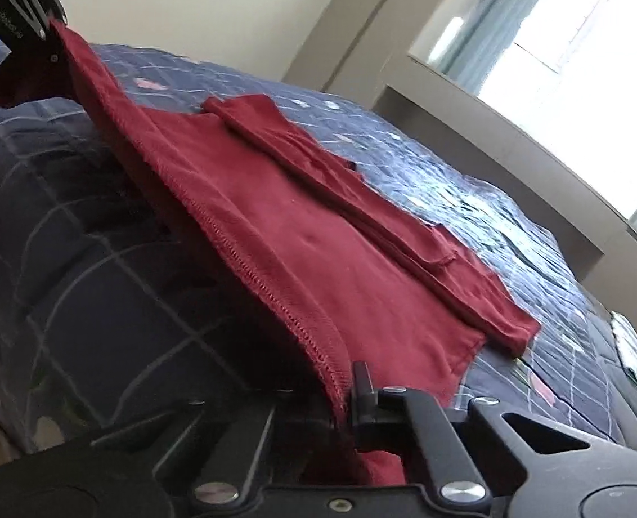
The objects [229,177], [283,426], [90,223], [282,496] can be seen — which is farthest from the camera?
[229,177]

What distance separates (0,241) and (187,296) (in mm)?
137

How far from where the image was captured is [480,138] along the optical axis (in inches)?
72.21

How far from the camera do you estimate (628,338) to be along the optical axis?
98.9cm

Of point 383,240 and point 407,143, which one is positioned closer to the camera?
point 383,240

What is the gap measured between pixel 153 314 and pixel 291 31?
2126mm

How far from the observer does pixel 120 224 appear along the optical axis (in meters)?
0.242

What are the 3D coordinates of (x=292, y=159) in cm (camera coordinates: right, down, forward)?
(-3.1, -11.7, 48.3)

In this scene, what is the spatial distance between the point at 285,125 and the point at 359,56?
167.2 cm

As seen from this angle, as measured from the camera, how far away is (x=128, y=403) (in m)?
0.174

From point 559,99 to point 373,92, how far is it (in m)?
1.177

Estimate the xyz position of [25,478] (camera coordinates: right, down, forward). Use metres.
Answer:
(-0.050, 0.036, 0.050)

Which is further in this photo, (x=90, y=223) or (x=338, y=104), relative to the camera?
(x=338, y=104)

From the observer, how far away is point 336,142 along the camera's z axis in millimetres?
769

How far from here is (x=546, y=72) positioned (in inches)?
83.35

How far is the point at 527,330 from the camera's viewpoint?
44.0cm

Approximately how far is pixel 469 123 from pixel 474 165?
27.1 cm

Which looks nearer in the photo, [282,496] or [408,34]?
[282,496]

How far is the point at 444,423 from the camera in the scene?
0.264 feet

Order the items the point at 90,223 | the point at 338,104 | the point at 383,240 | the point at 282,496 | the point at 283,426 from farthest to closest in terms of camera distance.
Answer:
the point at 338,104 > the point at 383,240 > the point at 90,223 > the point at 283,426 > the point at 282,496

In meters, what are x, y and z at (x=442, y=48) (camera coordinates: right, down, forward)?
(0.704, -1.233, 2.160)

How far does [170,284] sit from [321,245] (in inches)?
5.50

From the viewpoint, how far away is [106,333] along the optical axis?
0.191 metres
